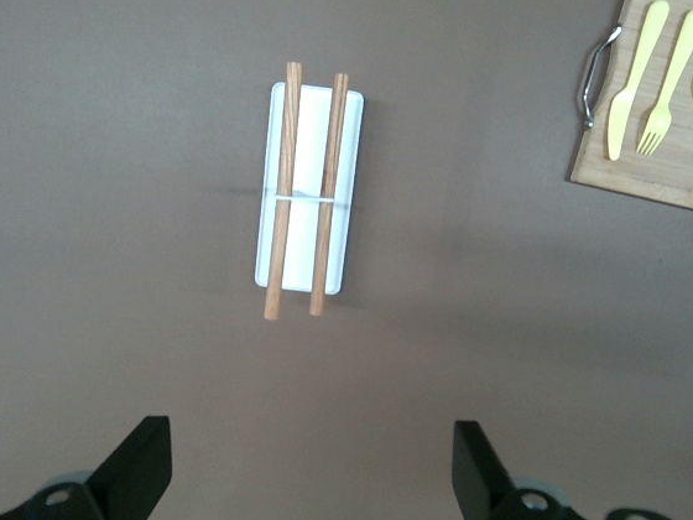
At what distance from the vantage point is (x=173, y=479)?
64.2 cm

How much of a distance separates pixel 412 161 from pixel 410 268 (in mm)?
129

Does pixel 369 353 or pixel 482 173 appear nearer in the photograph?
pixel 482 173

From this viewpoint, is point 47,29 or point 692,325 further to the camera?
point 692,325

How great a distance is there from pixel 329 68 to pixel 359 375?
378mm

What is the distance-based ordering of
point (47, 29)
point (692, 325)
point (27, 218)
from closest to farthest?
point (47, 29)
point (27, 218)
point (692, 325)

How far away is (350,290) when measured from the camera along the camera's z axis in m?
0.601

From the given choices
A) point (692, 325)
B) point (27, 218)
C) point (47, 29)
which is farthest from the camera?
point (692, 325)

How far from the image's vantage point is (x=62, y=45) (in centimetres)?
54.0

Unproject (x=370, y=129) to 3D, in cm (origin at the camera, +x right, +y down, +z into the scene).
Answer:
(2.8, -15.3, 56.6)

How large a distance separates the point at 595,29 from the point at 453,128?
0.195 meters

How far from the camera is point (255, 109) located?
21.99 inches

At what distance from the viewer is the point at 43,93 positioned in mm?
549

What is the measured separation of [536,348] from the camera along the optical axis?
2.035 feet

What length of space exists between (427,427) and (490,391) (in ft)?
0.316

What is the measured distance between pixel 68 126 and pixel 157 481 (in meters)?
0.542

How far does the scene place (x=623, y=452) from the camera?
0.650 meters

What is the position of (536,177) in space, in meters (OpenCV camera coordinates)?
(0.230, -0.099, 0.581)

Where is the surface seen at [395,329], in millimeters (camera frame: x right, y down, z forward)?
(62, 89, 611)

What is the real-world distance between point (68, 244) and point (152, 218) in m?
0.110

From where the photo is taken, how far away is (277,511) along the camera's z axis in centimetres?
65.5

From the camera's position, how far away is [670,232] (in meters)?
0.597

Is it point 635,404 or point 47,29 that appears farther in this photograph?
point 635,404
